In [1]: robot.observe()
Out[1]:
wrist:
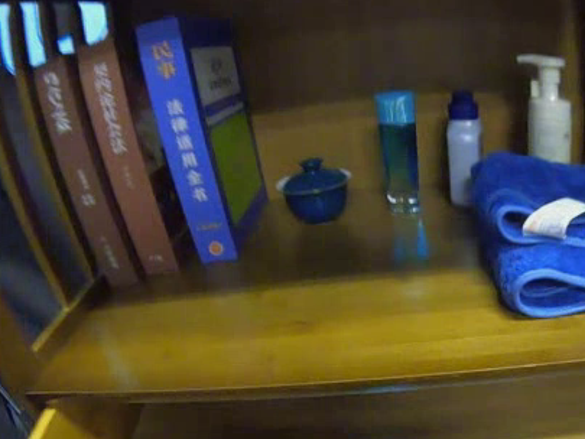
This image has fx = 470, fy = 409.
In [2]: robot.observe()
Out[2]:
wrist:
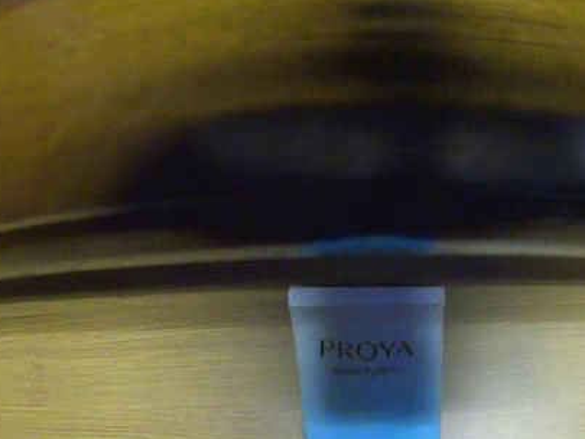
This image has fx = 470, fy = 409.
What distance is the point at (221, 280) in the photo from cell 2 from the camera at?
The point at (221, 280) in the photo from cell 2 sits 17cm from the camera.
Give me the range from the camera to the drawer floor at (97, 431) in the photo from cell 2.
The z-distance from the camera to the drawer floor at (97, 431) in the photo from cell 2 is 15cm.
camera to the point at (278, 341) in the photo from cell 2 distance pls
The point at (278, 341) in the photo from cell 2 has a depth from the camera of 15cm.
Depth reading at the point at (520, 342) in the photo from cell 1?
The point at (520, 342) in the photo from cell 1 appears at a camera distance of 24cm.
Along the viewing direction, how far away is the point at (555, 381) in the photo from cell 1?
The distance from the camera to the point at (555, 381) in the photo from cell 1 is 33cm.
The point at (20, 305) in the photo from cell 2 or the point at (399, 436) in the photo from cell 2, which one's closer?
Measured from the camera, the closer of the point at (399, 436) in the photo from cell 2 and the point at (20, 305) in the photo from cell 2 is the point at (399, 436) in the photo from cell 2.
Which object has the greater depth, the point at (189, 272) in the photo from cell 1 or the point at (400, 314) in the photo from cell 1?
In terms of distance to the camera, between the point at (189, 272) in the photo from cell 1 and the point at (400, 314) in the photo from cell 1 the larger belongs to the point at (189, 272) in the photo from cell 1.
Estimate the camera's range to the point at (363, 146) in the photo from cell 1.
Relative to the camera, the point at (363, 146) in the photo from cell 1 sits at a depth of 53cm.
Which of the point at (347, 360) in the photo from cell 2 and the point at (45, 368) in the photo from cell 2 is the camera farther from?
Of the point at (347, 360) in the photo from cell 2 and the point at (45, 368) in the photo from cell 2, the more distant from the viewpoint is the point at (45, 368) in the photo from cell 2.
